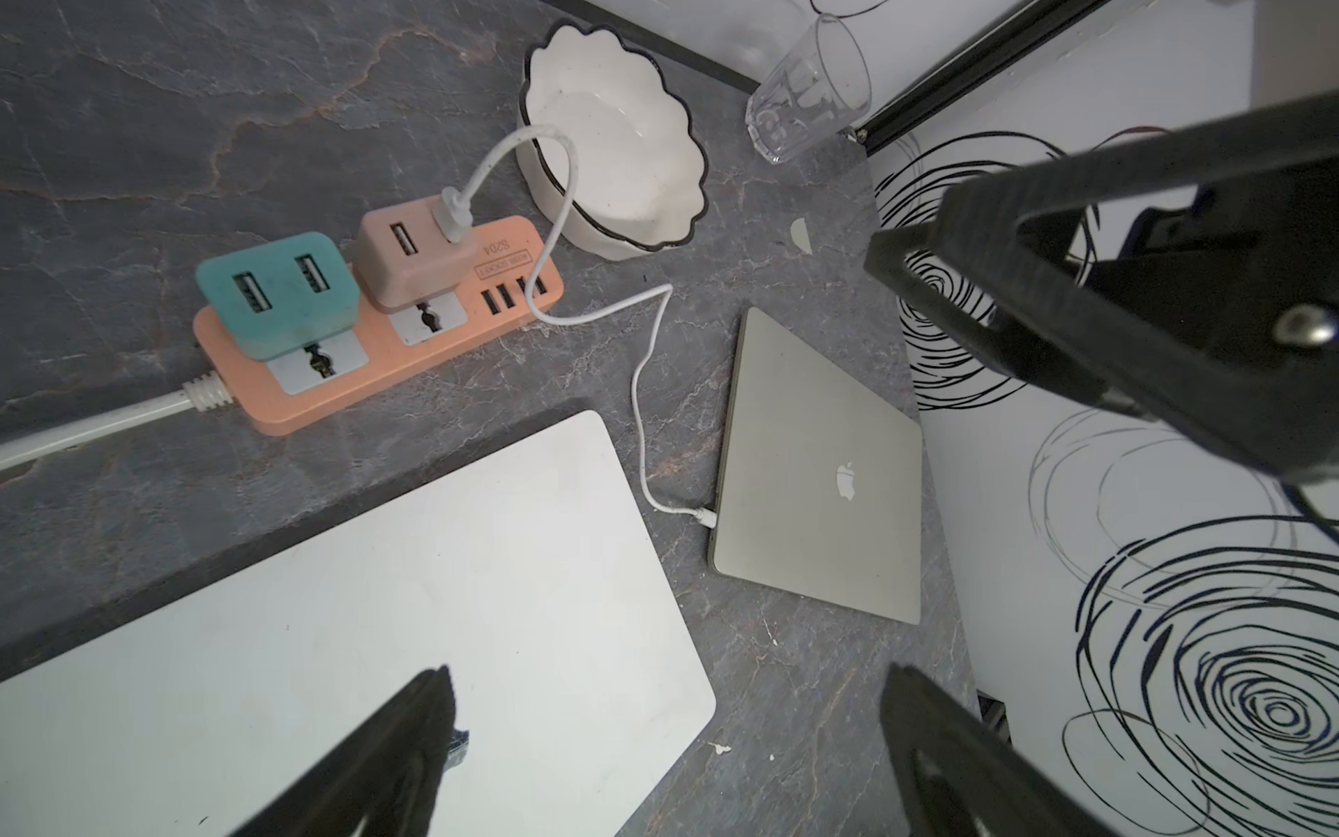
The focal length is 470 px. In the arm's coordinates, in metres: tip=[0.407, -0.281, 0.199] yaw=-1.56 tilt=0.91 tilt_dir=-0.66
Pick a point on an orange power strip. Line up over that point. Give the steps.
Orange power strip: pixel (490, 298)
Where the gripper would land: (442, 594)
Offset right in the image ≈ 0.009 m
Offset up in the image ≈ 0.142 m
Image right, in the arm's axes = (cos(yaw), sin(yaw)) = (cos(-1.56), sin(-1.56)) = (0.011, -1.000)
Image up, in the arm's axes = (-sin(yaw), cos(yaw)) = (1.000, 0.011)
Move = offset right · image right + offset up · image up = 0.009 · (0.011, -1.000) + 0.142 · (1.000, 0.011) = (0.142, -0.007) m
Goal = tip + move = (0.407, -0.281) + (0.142, -0.007) = (0.549, -0.288) m
Length of the move = √(0.142² + (-0.007)²) = 0.142 m
Lined up to begin with (within 0.02 m)? 0.142 ≥ 0.02, so no
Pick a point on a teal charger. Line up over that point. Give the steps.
Teal charger: pixel (281, 289)
Where the gripper would land: (442, 594)
Offset right in the image ≈ -0.074 m
Offset up in the image ≈ 0.104 m
Image right, in the arm's axes = (cos(yaw), sin(yaw)) = (cos(-1.56), sin(-1.56)) = (0.011, -1.000)
Image up, in the arm's axes = (-sin(yaw), cos(yaw)) = (1.000, 0.011)
Move = offset right · image right + offset up · image up = -0.074 · (0.011, -1.000) + 0.104 · (1.000, 0.011) = (0.103, 0.075) m
Goal = tip + move = (0.407, -0.281) + (0.103, 0.075) = (0.510, -0.206) m
Length of the move = √(0.103² + 0.075²) = 0.127 m
Lined up to begin with (within 0.02 m)? 0.127 ≥ 0.02, so no
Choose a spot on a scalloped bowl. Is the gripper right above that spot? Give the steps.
Scalloped bowl: pixel (593, 88)
Where the gripper would land: (442, 594)
Offset right in the image ≈ 0.071 m
Offset up in the image ≈ 0.313 m
Image right, in the arm's axes = (cos(yaw), sin(yaw)) = (cos(-1.56), sin(-1.56)) = (0.011, -1.000)
Image up, in the arm's axes = (-sin(yaw), cos(yaw)) = (1.000, 0.011)
Move = offset right · image right + offset up · image up = 0.071 · (0.011, -1.000) + 0.313 · (1.000, 0.011) = (0.314, -0.068) m
Goal = tip + move = (0.407, -0.281) + (0.314, -0.068) = (0.721, -0.349) m
Length of the move = √(0.314² + (-0.068)²) = 0.321 m
Lined up (within 0.02 m)? 0.321 ≥ 0.02, so no
